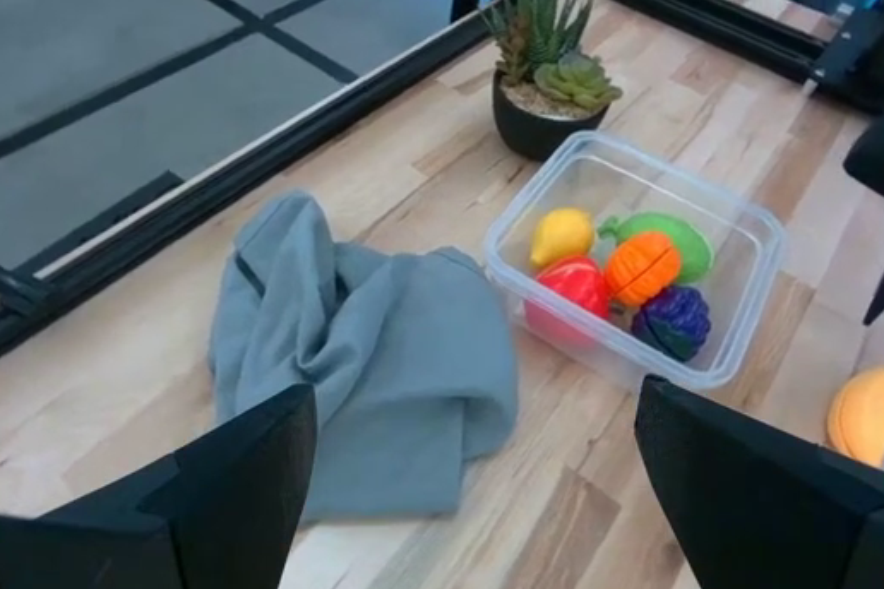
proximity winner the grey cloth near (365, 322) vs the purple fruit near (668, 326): The grey cloth.
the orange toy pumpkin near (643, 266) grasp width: 5.3 cm.
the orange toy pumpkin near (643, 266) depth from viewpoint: 36.7 cm.
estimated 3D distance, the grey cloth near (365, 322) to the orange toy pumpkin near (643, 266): 19.0 cm.
